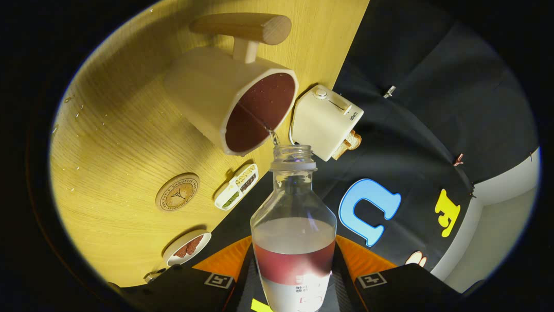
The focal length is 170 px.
Q: Which one is closer to the lens, the round wooden coaster located at (177, 192) or the cream toaster located at (323, 122), in this image?
A: the round wooden coaster
Q: Which one is closer to the lens, the point at (352, 106) or the point at (292, 156), in this image?
A: the point at (292, 156)
Q: Which one is closer to the lens, the point at (155, 149) or the cream cup located at (231, 105), in this image?
A: the cream cup located at (231, 105)
Q: Say the depth of the point at (317, 222).
A: roughly 3.8 inches
Q: Calculate the distance from the round wooden coaster located at (177, 192) to the cream toaster located at (323, 122).
A: roughly 14.5 inches
Q: Say the depth of the point at (269, 62).
A: roughly 4.1 inches
Q: Depth of the point at (306, 232) from the viewer?
A: roughly 3.6 inches
